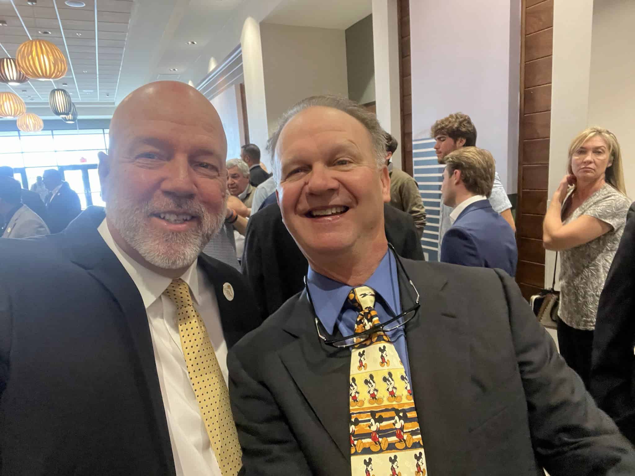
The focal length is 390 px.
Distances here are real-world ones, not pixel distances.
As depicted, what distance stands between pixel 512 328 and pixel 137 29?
8.13m

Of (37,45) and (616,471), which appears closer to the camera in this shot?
(616,471)

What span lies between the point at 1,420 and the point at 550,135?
339 cm

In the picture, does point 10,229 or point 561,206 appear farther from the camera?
point 10,229

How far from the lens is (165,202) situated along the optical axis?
1.06m

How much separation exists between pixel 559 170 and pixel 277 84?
4502mm

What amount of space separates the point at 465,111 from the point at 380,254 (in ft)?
10.0

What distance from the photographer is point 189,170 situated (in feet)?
3.60

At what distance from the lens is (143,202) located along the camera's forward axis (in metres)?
1.05

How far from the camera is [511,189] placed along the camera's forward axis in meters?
3.32

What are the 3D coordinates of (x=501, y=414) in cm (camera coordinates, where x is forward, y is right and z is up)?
(87, 41, -40)

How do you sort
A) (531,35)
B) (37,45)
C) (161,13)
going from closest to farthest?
(531,35), (37,45), (161,13)

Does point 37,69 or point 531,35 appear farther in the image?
point 37,69

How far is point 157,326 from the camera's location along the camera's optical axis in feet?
3.41

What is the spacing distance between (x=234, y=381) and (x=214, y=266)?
1.44 feet

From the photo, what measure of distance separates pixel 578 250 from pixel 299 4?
15.9ft

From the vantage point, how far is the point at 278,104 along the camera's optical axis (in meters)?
6.18

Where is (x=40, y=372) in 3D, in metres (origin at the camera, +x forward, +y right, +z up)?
(0.80, -0.57, -0.28)

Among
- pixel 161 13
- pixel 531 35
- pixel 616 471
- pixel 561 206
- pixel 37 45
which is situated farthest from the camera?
pixel 161 13

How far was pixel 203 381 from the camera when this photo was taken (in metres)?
1.02

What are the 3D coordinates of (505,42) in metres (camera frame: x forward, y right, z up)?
(3.12, 1.51, 1.57)

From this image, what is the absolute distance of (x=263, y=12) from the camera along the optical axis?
583 centimetres

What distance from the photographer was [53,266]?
927 millimetres
